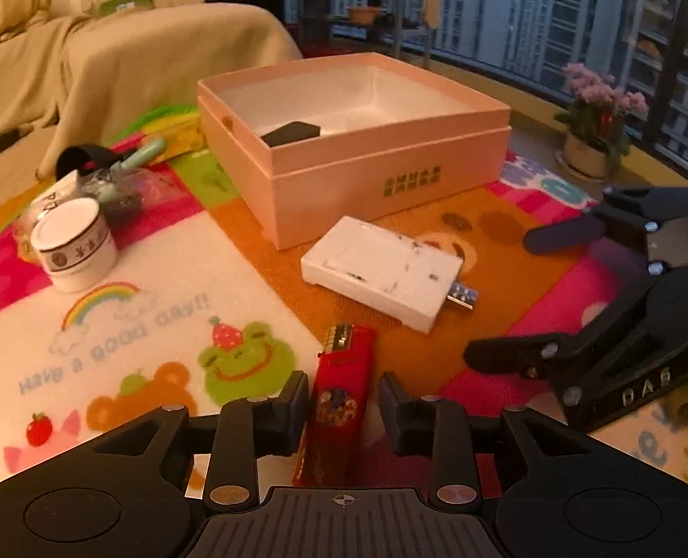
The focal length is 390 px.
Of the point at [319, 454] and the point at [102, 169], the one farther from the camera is the point at [102, 169].
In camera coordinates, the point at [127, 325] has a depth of nineteen centimetres.
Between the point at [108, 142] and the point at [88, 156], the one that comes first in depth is the point at [88, 156].
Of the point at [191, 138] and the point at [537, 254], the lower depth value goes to the point at [537, 254].
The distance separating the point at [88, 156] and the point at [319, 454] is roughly thirty-one centimetres.
